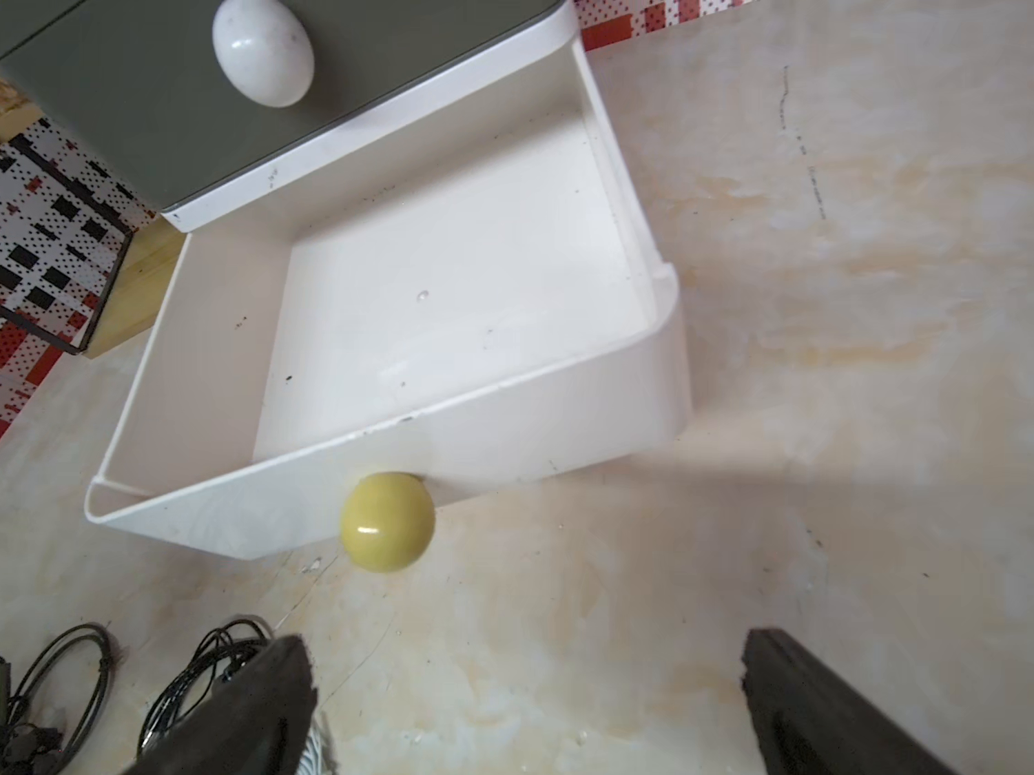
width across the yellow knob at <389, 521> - 2.8 centimetres
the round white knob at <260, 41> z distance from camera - 14.5 centimetres
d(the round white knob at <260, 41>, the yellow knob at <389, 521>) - 14.5 centimetres
